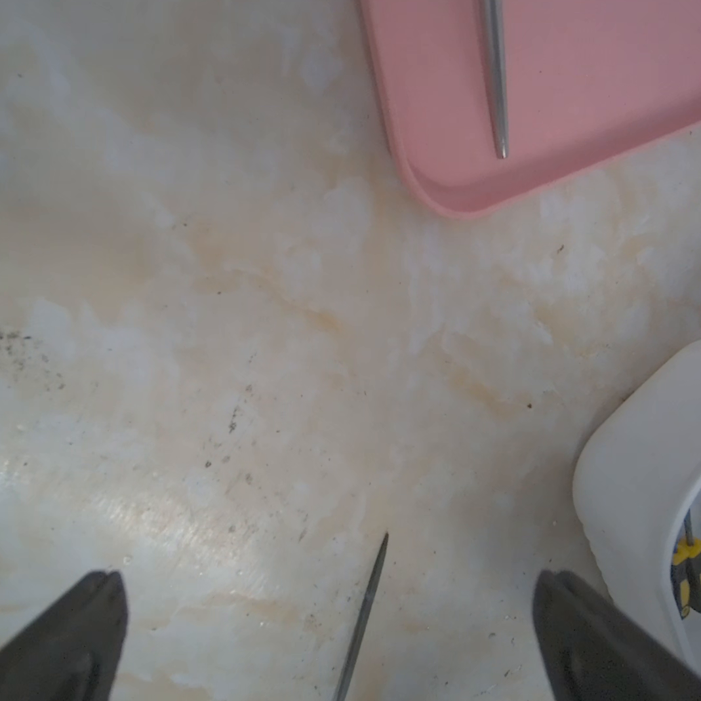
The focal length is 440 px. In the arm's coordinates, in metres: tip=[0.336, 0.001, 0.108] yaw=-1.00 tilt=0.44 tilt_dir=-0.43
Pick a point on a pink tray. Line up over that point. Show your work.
Pink tray: pixel (636, 1)
Where the gripper would land: (227, 404)
Gap right in the picture ~ 0.194 m
Gap up in the picture ~ 0.160 m
Picture right, in the arm's axes = (cos(yaw), sin(yaw)) = (cos(-1.00), sin(-1.00)) = (0.540, -0.841)
Picture up, in the arm's axes = (-sin(yaw), cos(yaw)) = (0.841, 0.540)
Move = gap right * picture right + gap up * picture up = 0.194 * (0.540, -0.841) + 0.160 * (0.841, 0.540) = (0.239, -0.077) m
Target = tip + move = (0.336, 0.001) + (0.239, -0.077) = (0.575, -0.076) m
Length of the move = sqrt(0.239**2 + (-0.077)**2) = 0.251 m
Lined up already (within 0.02 m)? 0.251 >= 0.02, so no
